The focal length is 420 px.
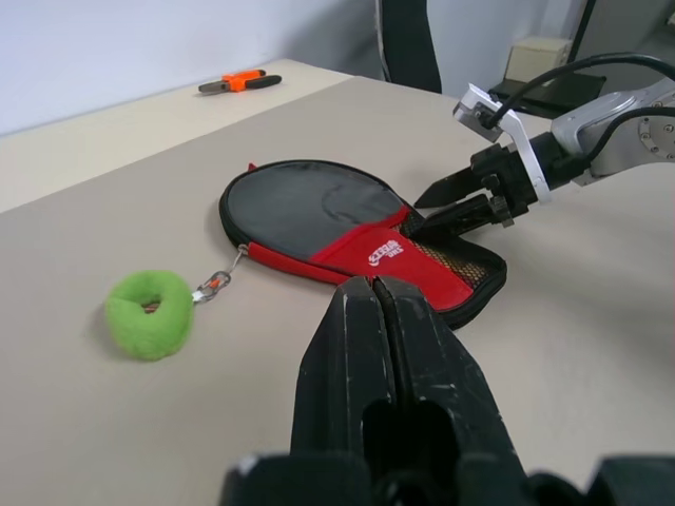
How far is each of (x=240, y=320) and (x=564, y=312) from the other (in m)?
0.24

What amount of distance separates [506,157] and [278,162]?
25.3 cm

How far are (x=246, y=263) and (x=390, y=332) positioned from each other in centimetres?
29.4

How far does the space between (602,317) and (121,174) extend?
499 mm

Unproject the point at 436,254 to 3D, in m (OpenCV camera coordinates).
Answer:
(0.083, -0.001, 0.356)

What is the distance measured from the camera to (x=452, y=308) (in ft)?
0.99

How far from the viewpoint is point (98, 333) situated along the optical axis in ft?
0.93

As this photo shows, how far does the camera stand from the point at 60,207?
41.6 cm

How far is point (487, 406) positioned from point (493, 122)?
309mm

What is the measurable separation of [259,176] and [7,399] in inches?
11.41

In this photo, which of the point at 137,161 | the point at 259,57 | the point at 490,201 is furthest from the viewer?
the point at 259,57

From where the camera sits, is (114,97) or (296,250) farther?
(114,97)

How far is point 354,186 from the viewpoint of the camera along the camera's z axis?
44.0cm

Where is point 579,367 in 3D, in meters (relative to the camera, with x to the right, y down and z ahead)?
(0.163, 0.076, 0.278)

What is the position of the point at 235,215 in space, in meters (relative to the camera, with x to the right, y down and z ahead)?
(-0.097, -0.037, 0.388)

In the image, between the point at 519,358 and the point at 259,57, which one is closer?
the point at 519,358

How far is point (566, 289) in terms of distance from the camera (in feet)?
1.10

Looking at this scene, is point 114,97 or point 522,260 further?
point 114,97

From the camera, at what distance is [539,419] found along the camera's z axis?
249 mm

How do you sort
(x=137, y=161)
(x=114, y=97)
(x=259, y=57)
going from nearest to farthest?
1. (x=137, y=161)
2. (x=114, y=97)
3. (x=259, y=57)

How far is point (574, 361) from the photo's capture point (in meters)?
0.28

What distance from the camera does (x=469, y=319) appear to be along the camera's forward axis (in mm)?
306

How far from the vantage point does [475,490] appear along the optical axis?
0.169 ft
